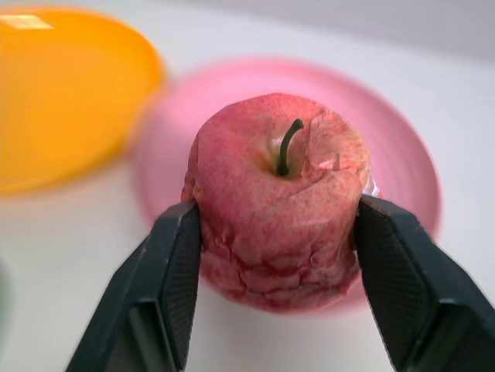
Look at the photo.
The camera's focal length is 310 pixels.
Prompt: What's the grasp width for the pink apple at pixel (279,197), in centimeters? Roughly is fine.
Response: 5 centimeters.

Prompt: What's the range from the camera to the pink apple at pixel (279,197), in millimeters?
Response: 79 millimeters.

